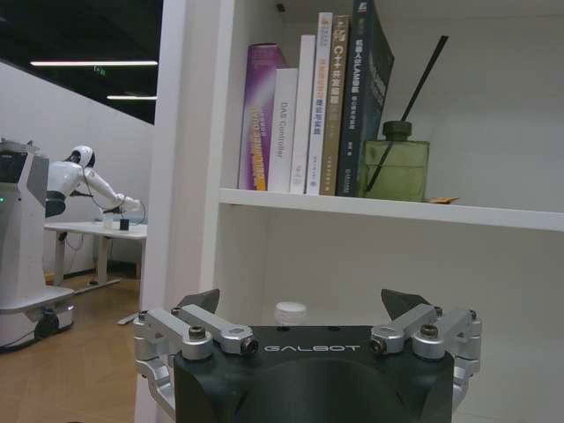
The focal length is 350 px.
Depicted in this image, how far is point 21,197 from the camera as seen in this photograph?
2.108 meters

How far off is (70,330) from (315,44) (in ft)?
9.190

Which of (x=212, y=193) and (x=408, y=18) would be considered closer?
(x=212, y=193)

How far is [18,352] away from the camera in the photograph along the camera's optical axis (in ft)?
6.997

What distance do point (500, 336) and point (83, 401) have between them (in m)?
1.888

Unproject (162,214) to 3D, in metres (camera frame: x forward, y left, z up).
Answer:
(0.696, 0.239, 0.002)

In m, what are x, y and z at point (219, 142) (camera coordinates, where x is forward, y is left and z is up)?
(0.418, 0.074, 0.089)

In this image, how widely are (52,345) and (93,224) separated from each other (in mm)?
1349

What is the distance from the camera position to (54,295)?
7.822 feet

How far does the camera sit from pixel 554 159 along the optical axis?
0.542 metres

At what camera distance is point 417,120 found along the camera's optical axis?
0.588 m

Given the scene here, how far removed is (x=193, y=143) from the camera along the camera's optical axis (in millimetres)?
691

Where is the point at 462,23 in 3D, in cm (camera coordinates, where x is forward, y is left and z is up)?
(56.8, -30.1, 32.0)

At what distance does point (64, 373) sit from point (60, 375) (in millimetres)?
26

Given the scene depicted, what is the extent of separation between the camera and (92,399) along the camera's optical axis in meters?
1.711

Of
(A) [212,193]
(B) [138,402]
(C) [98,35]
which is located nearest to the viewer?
(A) [212,193]

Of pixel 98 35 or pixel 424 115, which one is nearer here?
pixel 424 115

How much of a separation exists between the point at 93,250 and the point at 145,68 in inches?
148.93

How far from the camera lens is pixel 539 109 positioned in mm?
546

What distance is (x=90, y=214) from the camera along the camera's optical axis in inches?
157.39

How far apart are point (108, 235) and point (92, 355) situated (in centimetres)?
100.2

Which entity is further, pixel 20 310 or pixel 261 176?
pixel 20 310

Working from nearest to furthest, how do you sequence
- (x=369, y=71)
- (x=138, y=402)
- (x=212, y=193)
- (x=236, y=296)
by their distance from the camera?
(x=212, y=193), (x=369, y=71), (x=236, y=296), (x=138, y=402)
